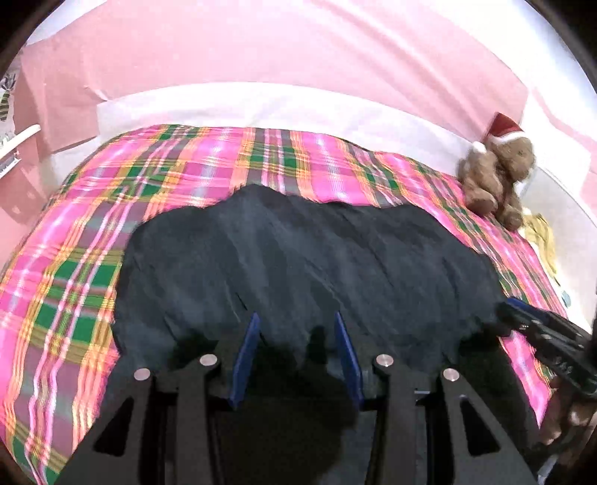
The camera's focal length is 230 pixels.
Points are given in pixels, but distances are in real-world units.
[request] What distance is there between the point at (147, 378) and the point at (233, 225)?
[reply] 15.7 centimetres
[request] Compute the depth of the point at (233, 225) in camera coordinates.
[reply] 20.0 centimetres
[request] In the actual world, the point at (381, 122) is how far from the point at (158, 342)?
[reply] 80.7 centimetres
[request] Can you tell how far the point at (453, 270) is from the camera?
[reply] 21.5 centimetres
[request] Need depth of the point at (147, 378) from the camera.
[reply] 6.1 centimetres
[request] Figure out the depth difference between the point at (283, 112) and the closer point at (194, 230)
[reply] 40.0 centimetres
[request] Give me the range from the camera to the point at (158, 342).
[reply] 15.0 centimetres
